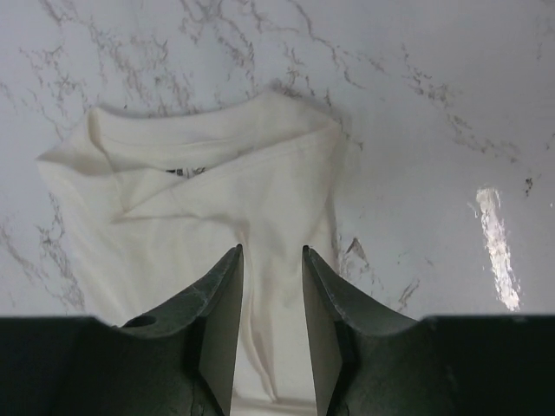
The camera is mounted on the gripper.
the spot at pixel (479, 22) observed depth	16.3 cm
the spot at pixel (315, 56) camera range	19.7 cm
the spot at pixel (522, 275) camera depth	17.7 cm
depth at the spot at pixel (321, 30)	19.2 cm
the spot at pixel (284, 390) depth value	25.4 cm
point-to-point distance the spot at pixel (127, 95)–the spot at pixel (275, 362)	23.0 cm
